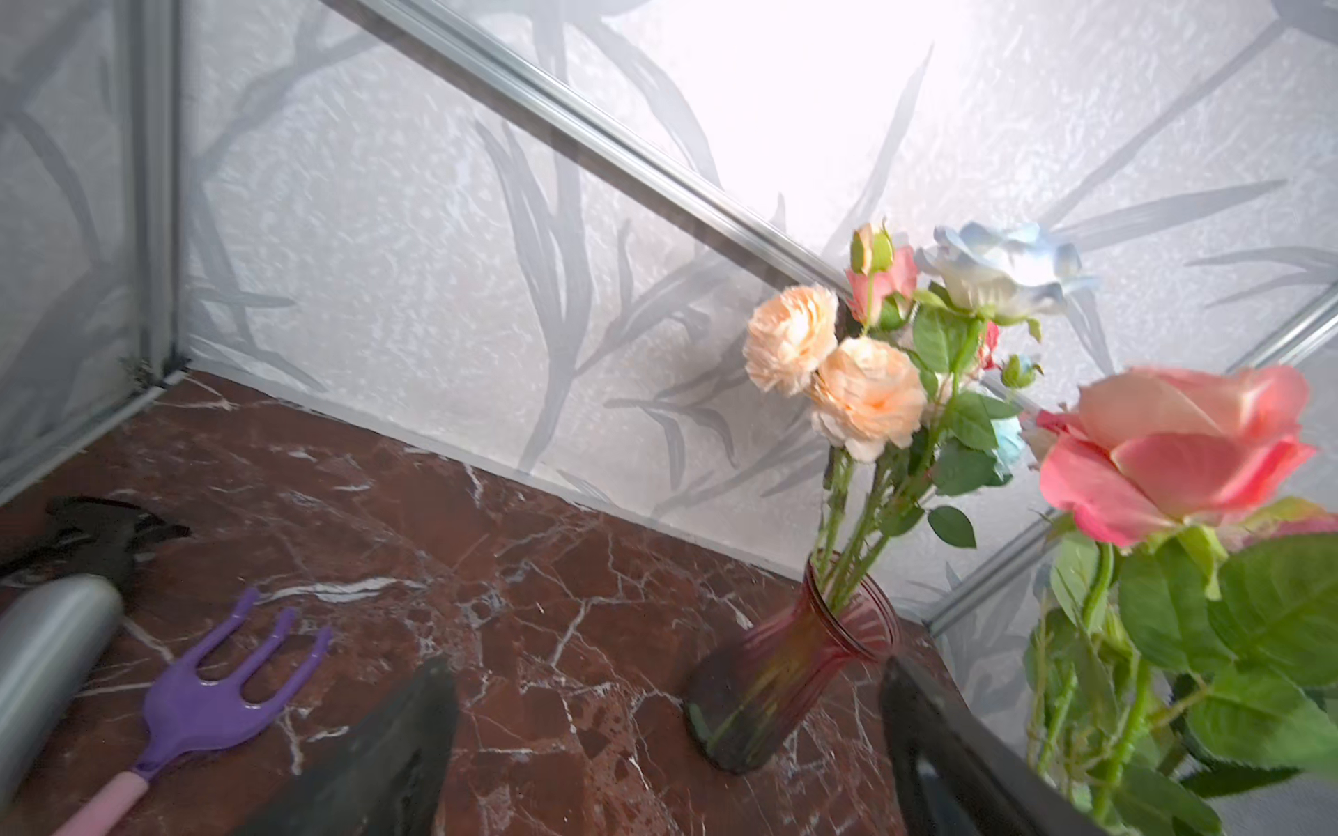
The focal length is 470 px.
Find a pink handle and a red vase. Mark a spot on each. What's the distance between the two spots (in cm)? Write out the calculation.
Pink handle: pixel (127, 793), depth ≈ 26.0 cm
Red vase: pixel (755, 686), depth ≈ 43.0 cm
Offset in the image plane ≈ 38.3 cm
Depth offset = 43.0 − 26.0 = 17.0 cm
Distance = √(offset in the image plane² + depth offset²) = √(38.3² + 17.0²) = 41.9 cm
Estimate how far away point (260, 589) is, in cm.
37.4
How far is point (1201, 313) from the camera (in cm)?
60.5
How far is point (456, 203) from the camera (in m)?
0.463
